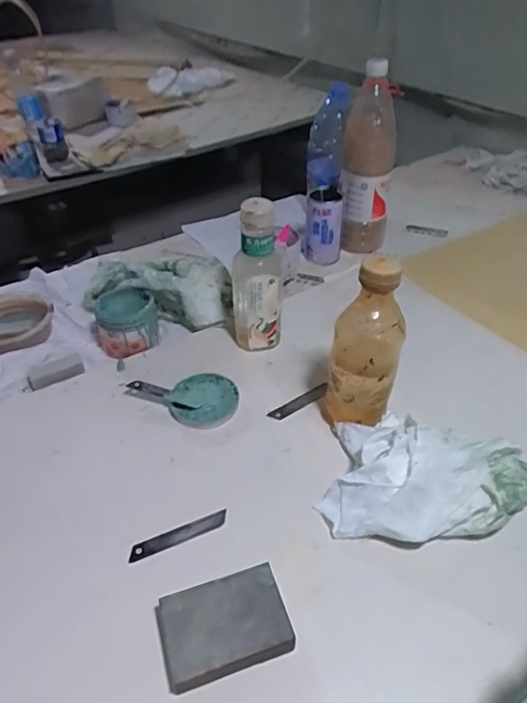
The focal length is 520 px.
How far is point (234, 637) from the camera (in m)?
0.425
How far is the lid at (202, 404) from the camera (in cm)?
64.6
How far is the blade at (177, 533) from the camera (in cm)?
51.2
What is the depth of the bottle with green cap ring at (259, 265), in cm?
67.4
